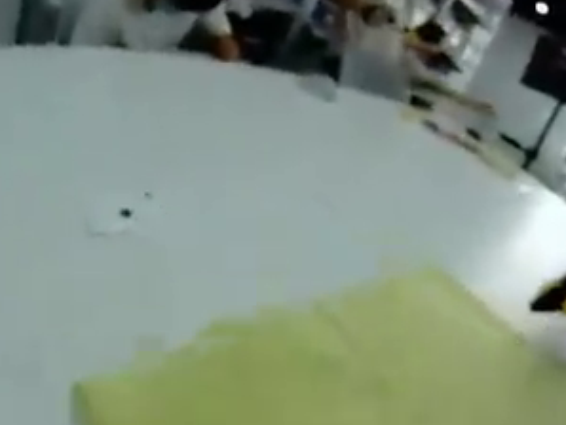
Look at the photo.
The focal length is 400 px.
What depth would a depth sensor at the camera report for point <6, 314>? Round it.

Its depth is about 7 inches.

What depth would a depth sensor at the camera report for point <44, 247>? Round it.

Its depth is about 10 inches.

What depth would a depth sensor at the camera report for point <194, 298>? Round it.

Its depth is about 11 inches.

What depth would a depth sensor at the camera report for point <84, 243>? Round it.

Its depth is about 11 inches.

What depth would a depth sensor at the camera report for point <14, 222>? Round it.

Its depth is about 10 inches.

What depth would a depth sensor at the camera report for point <206, 405>? Round it.

Its depth is about 8 inches.

